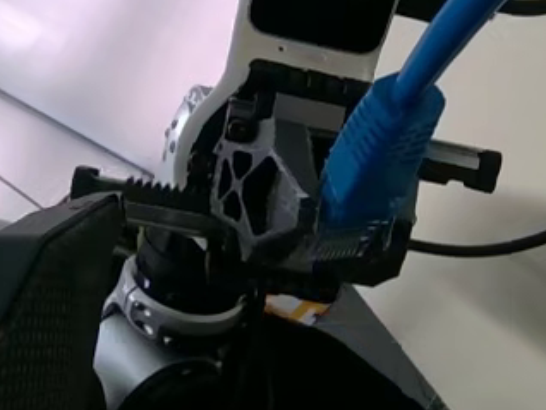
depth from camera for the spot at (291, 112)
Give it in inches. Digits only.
7.2
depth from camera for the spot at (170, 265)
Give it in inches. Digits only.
11.8
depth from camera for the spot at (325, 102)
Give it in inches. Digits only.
7.3
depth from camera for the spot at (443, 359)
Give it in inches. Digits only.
13.1
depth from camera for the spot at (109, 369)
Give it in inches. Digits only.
12.1
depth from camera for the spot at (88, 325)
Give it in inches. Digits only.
3.6
